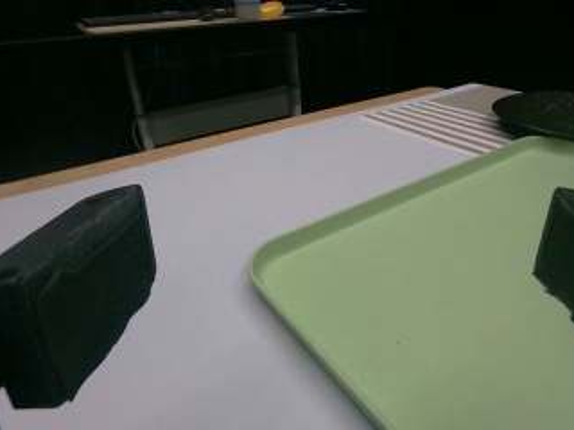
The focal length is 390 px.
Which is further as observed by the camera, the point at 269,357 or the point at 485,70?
the point at 485,70

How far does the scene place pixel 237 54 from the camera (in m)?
1.925

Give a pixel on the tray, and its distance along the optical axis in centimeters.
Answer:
(478, 269), 25.0 centimeters

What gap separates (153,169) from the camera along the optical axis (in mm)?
444

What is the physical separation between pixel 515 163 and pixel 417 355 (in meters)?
0.279

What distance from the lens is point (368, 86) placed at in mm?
2018

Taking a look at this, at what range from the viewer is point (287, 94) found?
1.808 meters

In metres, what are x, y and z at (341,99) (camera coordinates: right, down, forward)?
(0.287, -0.603, 2.012)

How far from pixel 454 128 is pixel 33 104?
62.21 inches

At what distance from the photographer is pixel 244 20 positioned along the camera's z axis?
50.43 inches

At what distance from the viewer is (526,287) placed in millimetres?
231

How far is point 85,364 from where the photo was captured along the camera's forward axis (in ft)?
0.235

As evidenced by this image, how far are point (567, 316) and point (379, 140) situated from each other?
0.308m

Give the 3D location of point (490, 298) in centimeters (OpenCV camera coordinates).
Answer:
(12.3, 5.1, 22.6)

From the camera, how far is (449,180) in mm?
356

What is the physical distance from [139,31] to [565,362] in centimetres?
127.5

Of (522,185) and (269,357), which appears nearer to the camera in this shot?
(269,357)

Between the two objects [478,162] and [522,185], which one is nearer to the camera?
[522,185]
